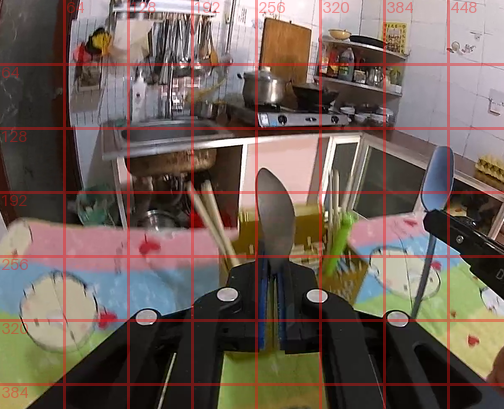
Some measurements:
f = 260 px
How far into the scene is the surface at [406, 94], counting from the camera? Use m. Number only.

1.7

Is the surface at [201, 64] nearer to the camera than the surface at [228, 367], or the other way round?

surface at [228, 367]

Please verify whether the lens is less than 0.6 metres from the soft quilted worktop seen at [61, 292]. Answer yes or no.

Yes.

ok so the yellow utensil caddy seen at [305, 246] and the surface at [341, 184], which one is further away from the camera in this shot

surface at [341, 184]

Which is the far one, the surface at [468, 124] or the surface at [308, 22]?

surface at [308, 22]

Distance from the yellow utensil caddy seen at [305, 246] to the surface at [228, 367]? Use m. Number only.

0.2

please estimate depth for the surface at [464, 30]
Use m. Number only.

1.1

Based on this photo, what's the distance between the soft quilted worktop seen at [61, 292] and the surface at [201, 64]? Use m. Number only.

1.4

